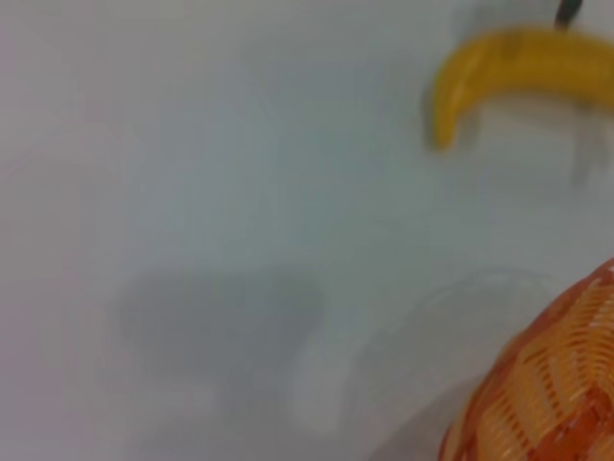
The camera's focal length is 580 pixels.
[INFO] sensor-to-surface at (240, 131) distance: 410 mm.
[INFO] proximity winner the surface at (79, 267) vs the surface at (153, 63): The surface at (79, 267).
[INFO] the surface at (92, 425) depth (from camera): 303 mm.
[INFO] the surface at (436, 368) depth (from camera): 319 mm.
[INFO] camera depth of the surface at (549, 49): 405 mm.
